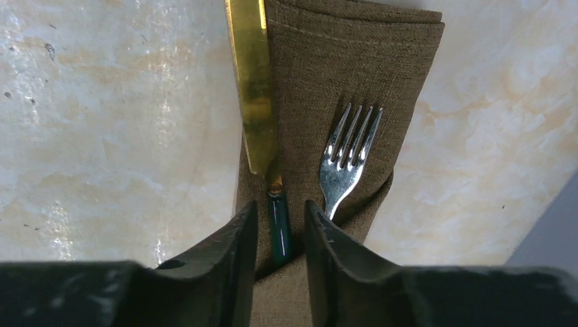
Give the 3D distance separating pixel [422, 189] and pixel [261, 145]. Around 4.6 in
Give me the range from the camera to pixel [261, 145]. Around 5.5 in
What's the range from the camera to pixel [283, 89]? Around 5.1 in
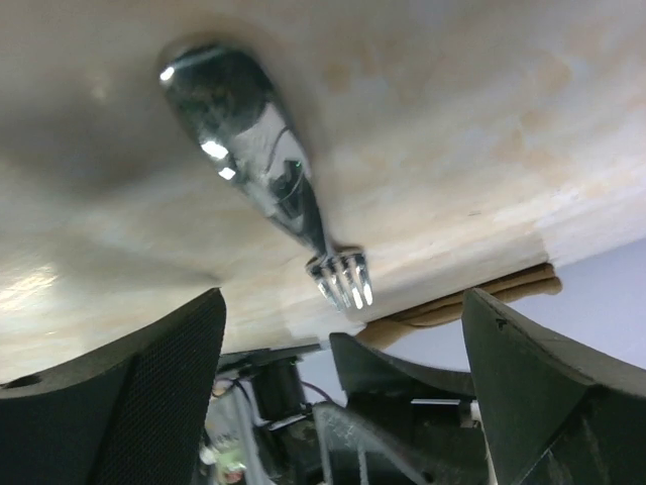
Give the 3D distance separating pixel [381, 110] and pixel [78, 310]. Around 4.6 in
Give me the range from the camera to pixel [621, 157]. Around 6.3 in
What's the range from the camera to pixel [164, 446]? Around 3.9 in
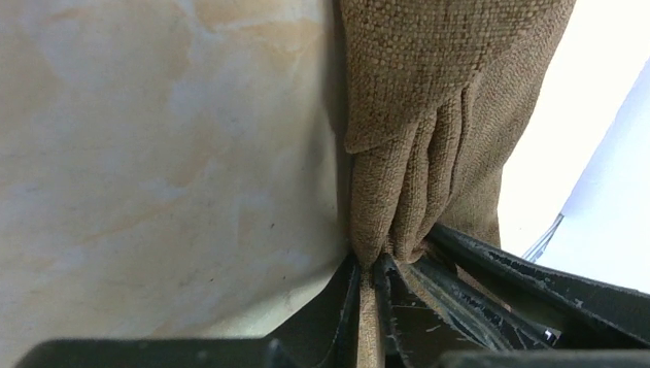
Give the 3D distance separating pixel [444, 129] and pixel [245, 204]. Around 2.3 in
Give me the range from the camera to pixel [273, 283]. Around 4.7 in
What's the range from the camera to pixel [346, 26]? Around 3.4 in
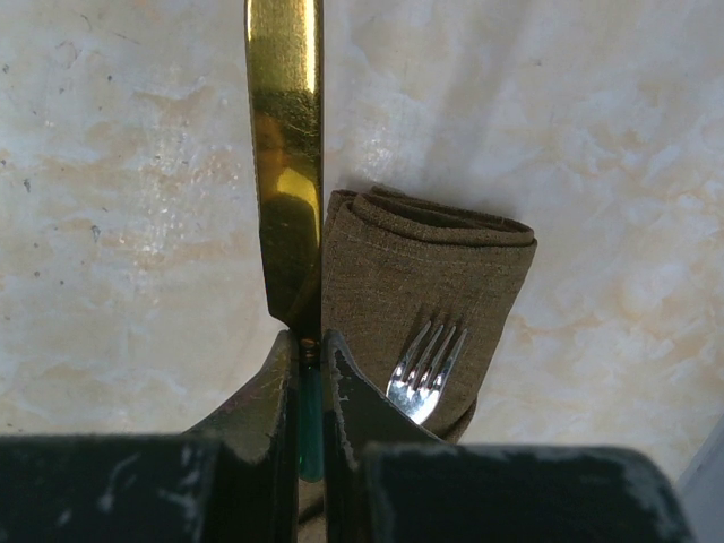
Give the 3D distance separating pixel [146, 135] and pixel [78, 61]. Around 1.3 in
Give me the range from the camera to pixel [146, 135]. Around 7.0 in
What's the range from the camera to pixel [459, 277]? Around 7.5 in
